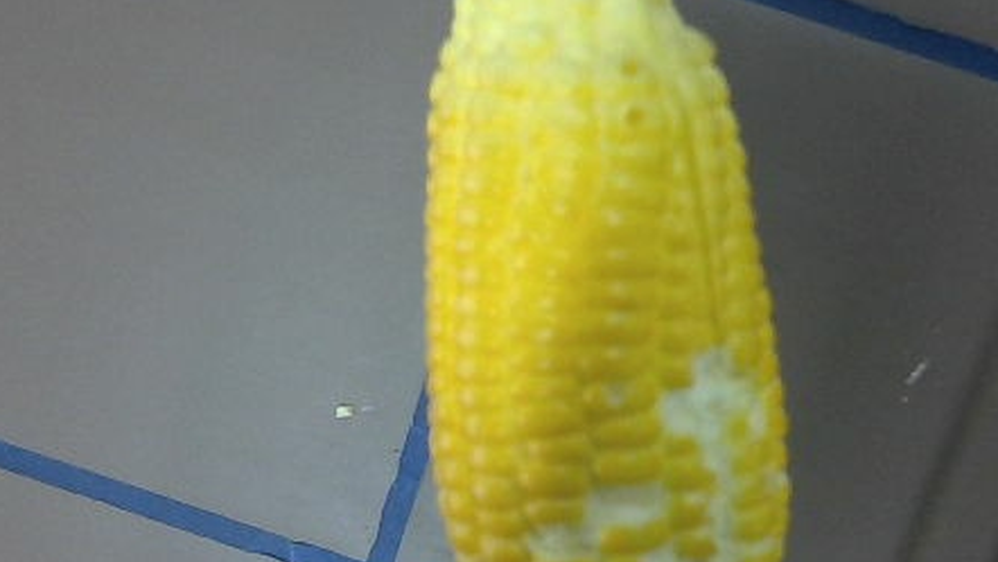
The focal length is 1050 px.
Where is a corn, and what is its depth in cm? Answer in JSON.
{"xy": [606, 369], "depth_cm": 11.6}
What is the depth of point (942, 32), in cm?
34.7
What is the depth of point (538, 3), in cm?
11.8
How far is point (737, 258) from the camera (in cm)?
12.1
